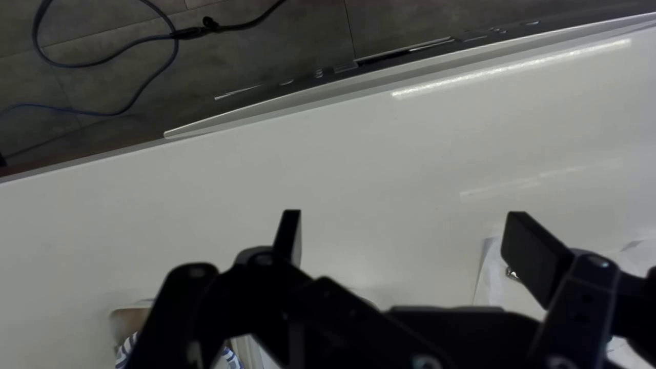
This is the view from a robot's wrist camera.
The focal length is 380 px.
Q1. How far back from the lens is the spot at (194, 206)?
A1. 40.3 cm.

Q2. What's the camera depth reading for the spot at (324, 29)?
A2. Somewhere near 111.7 cm.

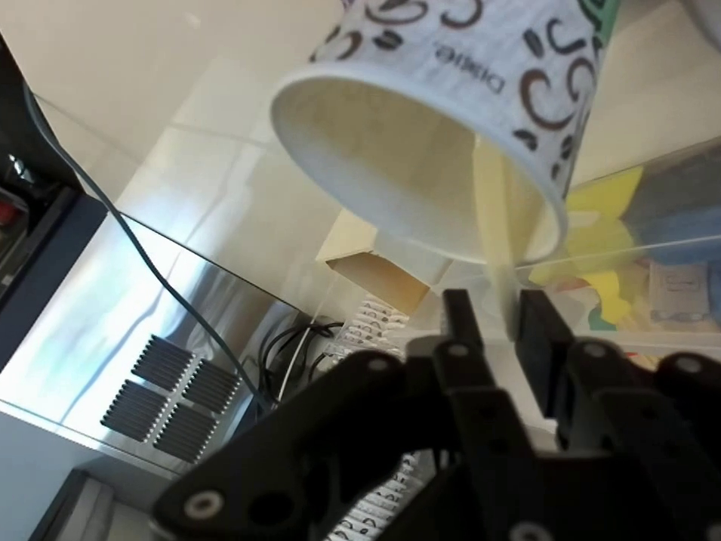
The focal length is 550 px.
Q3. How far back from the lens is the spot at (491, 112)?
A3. 11.4 cm.

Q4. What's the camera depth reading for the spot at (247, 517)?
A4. Somewhere near 8.3 cm.

